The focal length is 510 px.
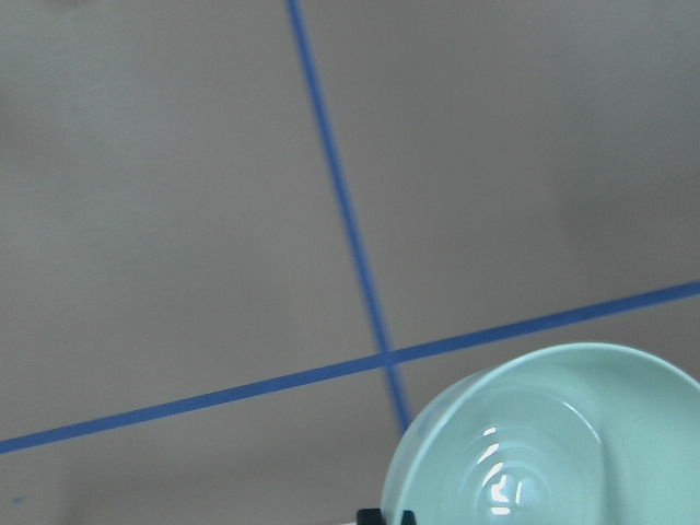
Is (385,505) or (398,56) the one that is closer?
(385,505)

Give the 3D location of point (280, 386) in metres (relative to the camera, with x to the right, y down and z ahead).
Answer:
(-0.052, 0.090, 0.376)

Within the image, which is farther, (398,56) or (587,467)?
(398,56)

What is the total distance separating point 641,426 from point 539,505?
0.174 feet

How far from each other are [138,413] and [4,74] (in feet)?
1.014

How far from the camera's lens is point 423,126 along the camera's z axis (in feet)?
1.231

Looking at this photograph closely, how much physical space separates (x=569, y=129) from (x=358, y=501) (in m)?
0.304

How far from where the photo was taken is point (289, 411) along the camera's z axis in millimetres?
374

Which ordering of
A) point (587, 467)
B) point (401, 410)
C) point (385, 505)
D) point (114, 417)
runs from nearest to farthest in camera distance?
point (385, 505)
point (587, 467)
point (401, 410)
point (114, 417)

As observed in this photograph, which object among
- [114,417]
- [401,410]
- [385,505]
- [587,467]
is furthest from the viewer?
[114,417]

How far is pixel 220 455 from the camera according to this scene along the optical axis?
14.95 inches

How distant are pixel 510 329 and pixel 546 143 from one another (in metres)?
0.134

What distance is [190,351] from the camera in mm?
389

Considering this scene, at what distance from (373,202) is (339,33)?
0.443 feet

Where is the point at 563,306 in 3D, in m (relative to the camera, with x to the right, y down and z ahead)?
(0.148, 0.029, 0.352)

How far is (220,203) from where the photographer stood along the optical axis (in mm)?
394

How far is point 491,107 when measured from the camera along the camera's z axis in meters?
0.369

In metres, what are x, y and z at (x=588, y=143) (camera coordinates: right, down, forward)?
(0.168, -0.086, 0.358)

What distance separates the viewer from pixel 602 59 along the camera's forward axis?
360 mm

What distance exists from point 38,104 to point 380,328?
33.9 centimetres

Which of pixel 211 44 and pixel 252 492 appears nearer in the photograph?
pixel 252 492

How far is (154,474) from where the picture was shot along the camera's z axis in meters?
0.386

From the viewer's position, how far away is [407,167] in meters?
0.375
